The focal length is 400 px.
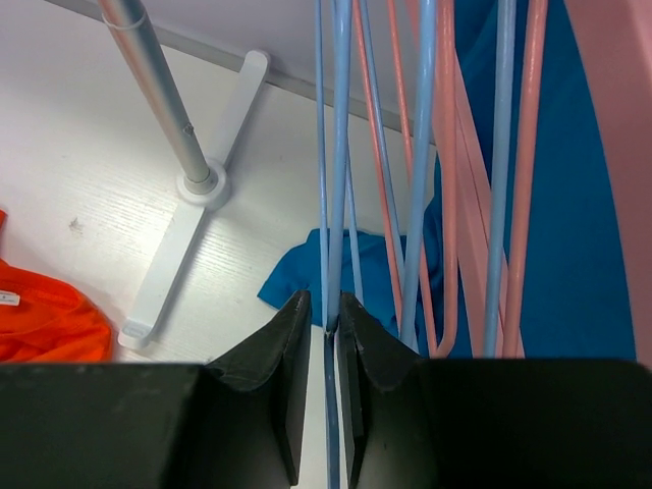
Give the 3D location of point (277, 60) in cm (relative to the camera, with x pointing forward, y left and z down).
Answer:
(51.2, 5.8, -23.4)

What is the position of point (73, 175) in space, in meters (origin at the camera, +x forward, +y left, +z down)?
(0.461, 0.288, -0.078)

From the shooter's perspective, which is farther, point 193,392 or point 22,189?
point 22,189

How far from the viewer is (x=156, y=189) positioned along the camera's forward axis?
46.3cm

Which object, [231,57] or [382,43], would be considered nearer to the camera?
[382,43]

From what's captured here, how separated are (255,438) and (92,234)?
46.1 cm

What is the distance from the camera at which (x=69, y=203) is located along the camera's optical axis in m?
0.451

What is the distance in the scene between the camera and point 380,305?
0.391 meters

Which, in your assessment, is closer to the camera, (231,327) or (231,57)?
(231,327)

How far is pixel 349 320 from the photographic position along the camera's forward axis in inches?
4.26

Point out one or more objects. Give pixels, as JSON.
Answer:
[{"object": "thin light-blue wire hanger", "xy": [335, 204]}, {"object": "thicker plastic hangers", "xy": [448, 204]}]

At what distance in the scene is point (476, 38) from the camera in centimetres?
32.0

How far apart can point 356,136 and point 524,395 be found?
1.621ft

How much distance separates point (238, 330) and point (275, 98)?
291 millimetres

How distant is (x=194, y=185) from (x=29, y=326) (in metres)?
0.213

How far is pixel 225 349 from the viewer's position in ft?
1.379

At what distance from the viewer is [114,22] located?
0.712ft

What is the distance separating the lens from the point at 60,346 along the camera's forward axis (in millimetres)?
379
